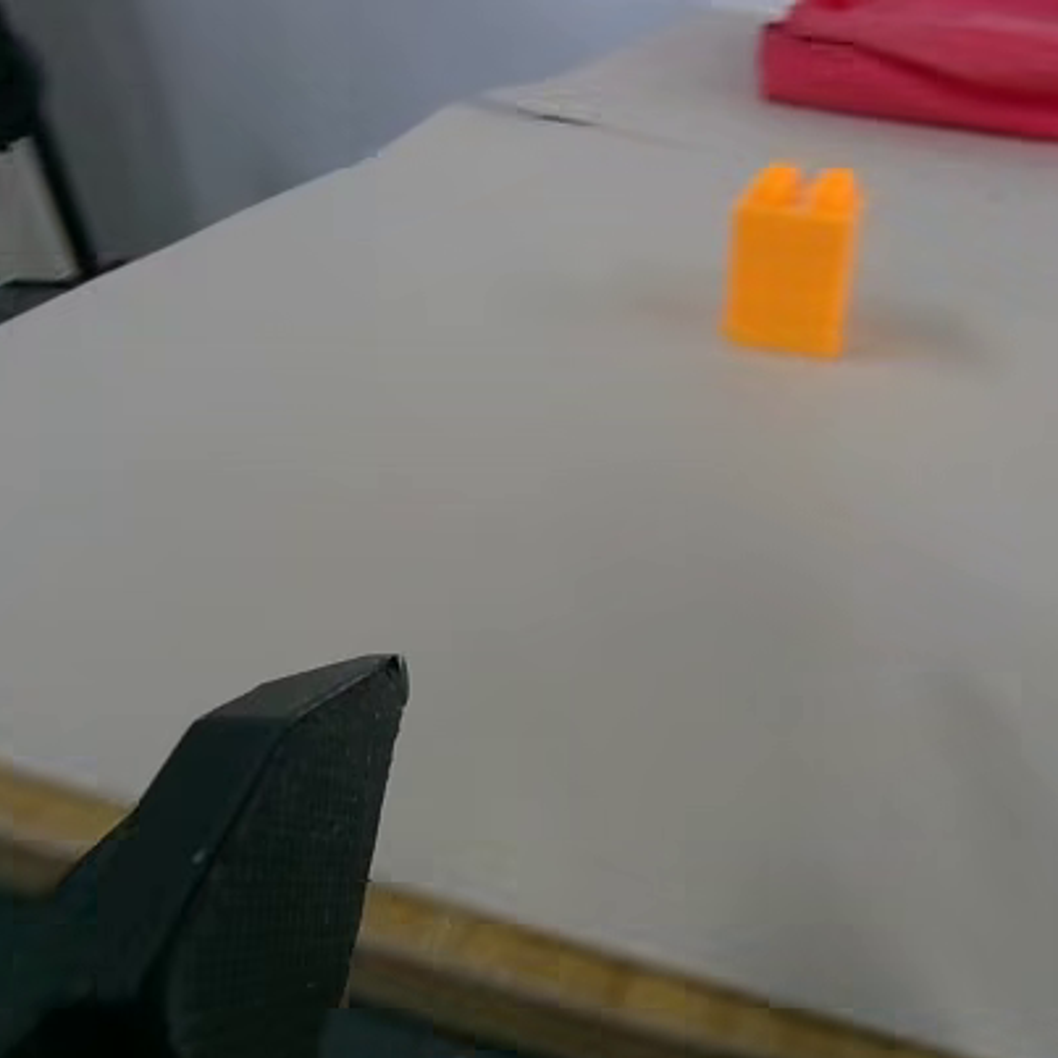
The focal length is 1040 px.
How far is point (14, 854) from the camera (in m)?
0.15
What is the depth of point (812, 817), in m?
0.14
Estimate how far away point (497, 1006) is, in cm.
13.5
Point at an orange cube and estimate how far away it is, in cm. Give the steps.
Position in the image: (791, 255)
Opposite edges: (781, 352), (800, 169)
Size in pixels = sqrt((800 - 781)^2 + (352 - 169)^2) = 184 px
True size: about 4.7 cm
Distance from the camera = focal length * true size / size in pixels = 1040 * 4.7 / 184 = 26.6 cm
